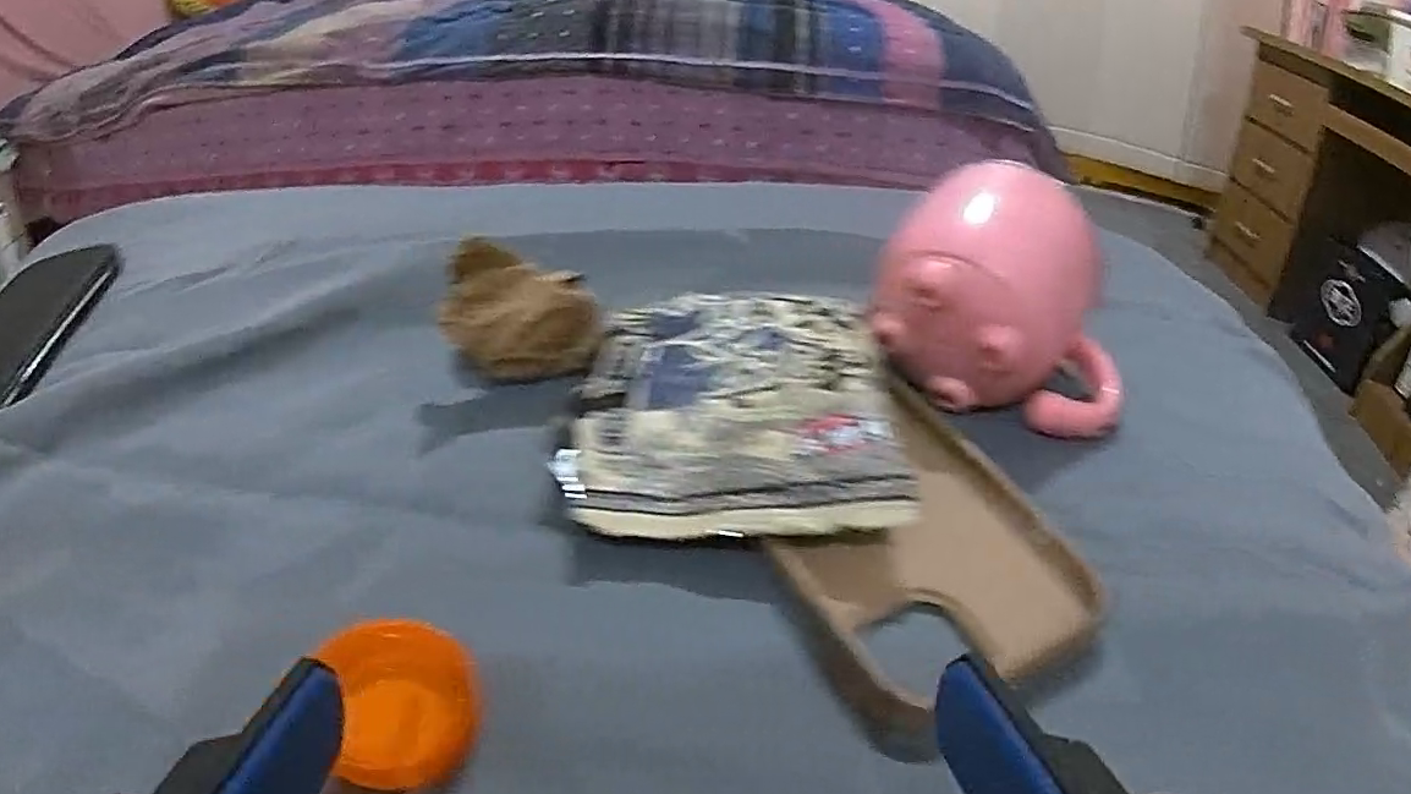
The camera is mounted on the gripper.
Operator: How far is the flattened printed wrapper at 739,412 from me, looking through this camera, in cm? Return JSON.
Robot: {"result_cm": 21.0}
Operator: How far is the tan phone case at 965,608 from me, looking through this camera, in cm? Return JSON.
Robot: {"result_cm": 17.6}
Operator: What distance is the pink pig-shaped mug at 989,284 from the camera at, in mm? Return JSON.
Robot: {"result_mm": 214}
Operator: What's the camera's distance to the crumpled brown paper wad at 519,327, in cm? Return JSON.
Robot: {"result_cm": 23.8}
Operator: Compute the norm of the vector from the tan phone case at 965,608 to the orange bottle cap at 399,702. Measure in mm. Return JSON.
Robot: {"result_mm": 139}
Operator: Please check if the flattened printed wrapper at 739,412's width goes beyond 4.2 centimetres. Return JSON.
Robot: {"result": true}
